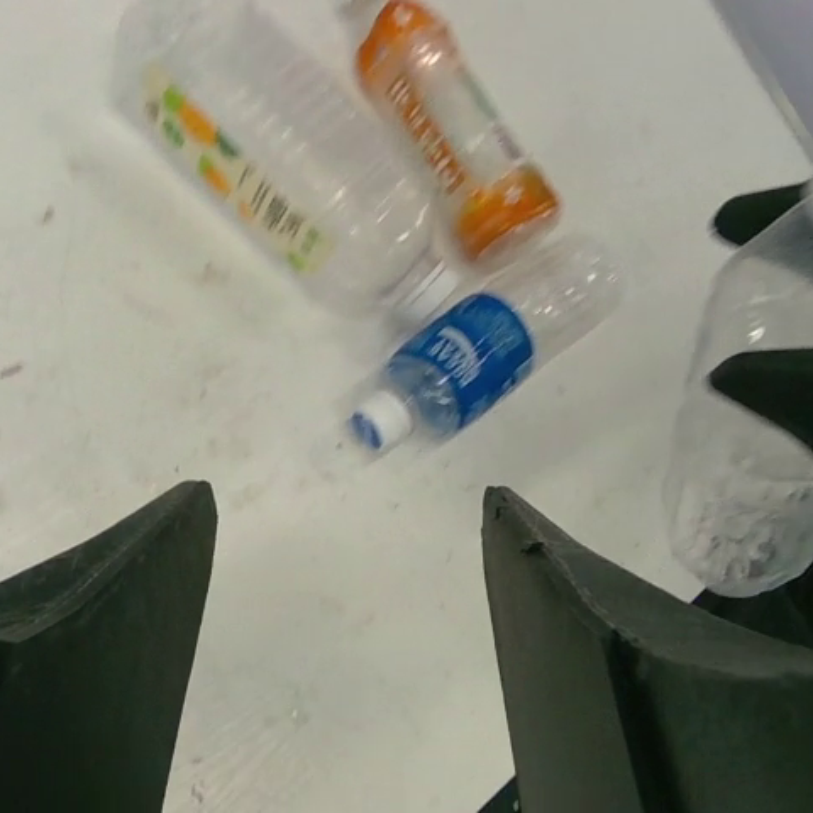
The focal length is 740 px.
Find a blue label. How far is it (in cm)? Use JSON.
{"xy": [473, 342], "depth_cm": 42.3}
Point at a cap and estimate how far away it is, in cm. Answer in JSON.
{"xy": [383, 422], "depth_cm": 42.0}
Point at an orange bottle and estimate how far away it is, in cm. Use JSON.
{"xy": [419, 83], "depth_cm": 47.3}
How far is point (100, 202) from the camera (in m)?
0.427
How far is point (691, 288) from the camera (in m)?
0.594
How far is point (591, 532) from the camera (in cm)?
49.9
